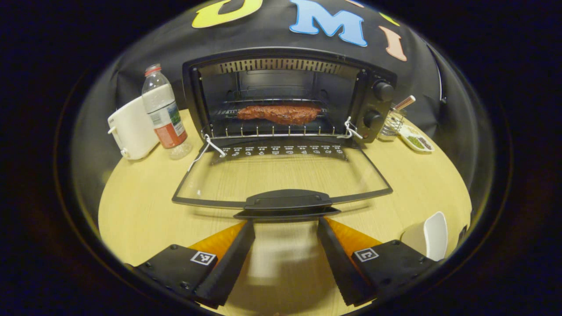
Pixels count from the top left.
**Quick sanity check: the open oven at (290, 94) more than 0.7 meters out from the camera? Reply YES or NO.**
NO.

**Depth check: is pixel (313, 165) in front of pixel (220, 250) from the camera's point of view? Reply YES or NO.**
NO.

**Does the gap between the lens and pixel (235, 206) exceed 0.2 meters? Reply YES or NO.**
NO.

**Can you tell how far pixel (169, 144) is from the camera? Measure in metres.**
0.211

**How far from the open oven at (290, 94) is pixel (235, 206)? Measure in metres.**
0.409

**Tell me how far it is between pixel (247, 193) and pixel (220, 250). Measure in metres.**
0.112

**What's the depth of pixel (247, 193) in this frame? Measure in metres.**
0.187

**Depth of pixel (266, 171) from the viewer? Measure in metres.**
0.218

